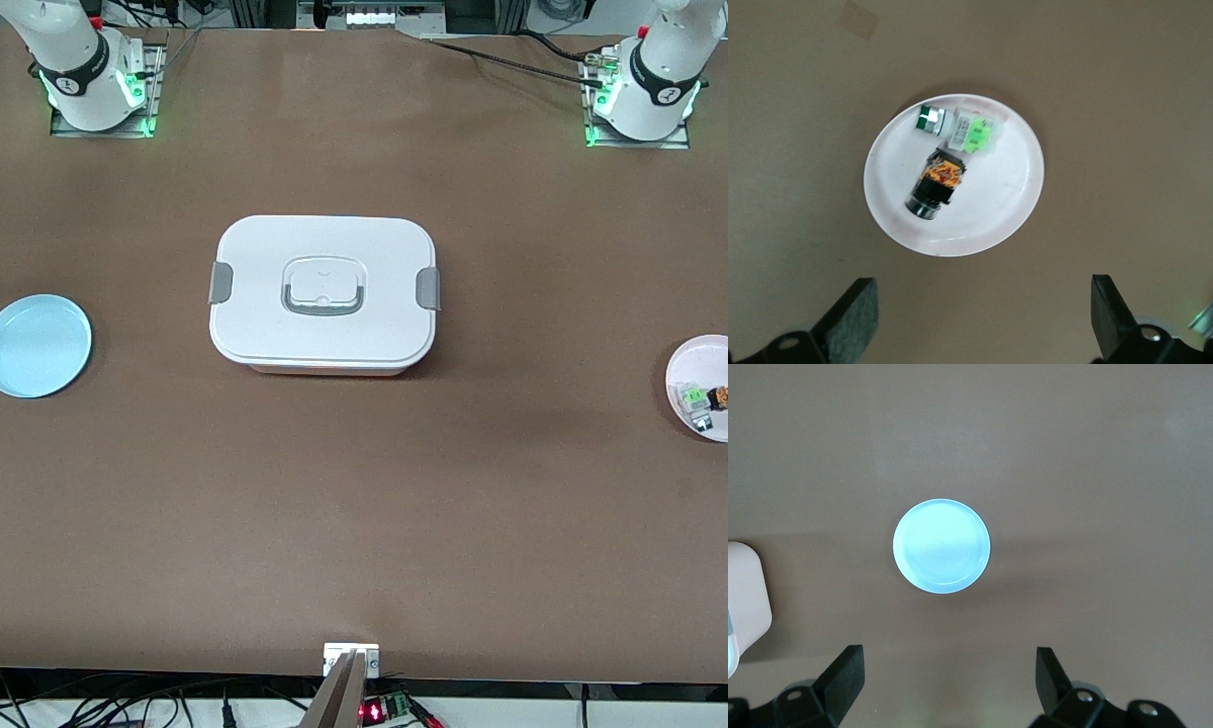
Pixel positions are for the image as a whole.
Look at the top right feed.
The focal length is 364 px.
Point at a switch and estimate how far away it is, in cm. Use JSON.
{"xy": [935, 186], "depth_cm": 35.9}
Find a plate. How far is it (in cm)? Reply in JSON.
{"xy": [992, 199], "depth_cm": 41.3}
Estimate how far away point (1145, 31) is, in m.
0.388
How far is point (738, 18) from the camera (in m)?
0.297
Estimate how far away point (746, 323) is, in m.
0.393
